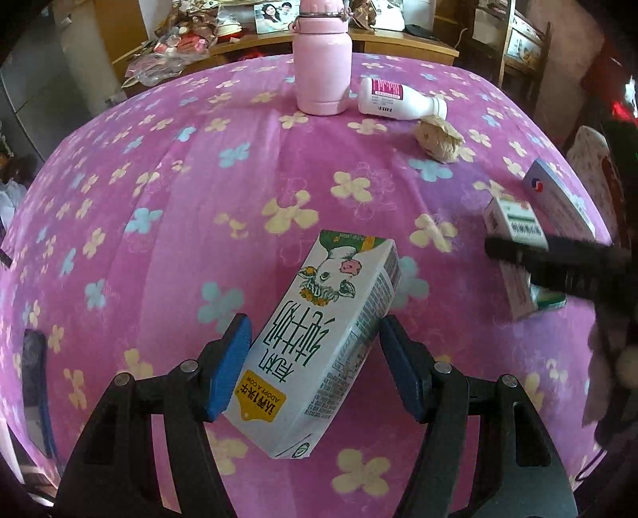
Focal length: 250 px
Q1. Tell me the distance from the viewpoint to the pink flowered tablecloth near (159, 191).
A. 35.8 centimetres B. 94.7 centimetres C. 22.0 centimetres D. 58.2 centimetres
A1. C.

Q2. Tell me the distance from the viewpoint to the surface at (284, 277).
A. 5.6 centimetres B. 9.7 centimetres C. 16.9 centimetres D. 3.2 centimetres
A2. C.

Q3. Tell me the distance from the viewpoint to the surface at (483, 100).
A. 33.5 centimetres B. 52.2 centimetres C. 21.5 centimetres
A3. A.

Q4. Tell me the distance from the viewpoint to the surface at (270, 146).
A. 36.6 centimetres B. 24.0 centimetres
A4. B.

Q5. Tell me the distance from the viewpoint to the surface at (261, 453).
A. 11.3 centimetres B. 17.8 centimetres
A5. A.

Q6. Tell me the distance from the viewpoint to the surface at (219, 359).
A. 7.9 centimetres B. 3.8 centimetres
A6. A.

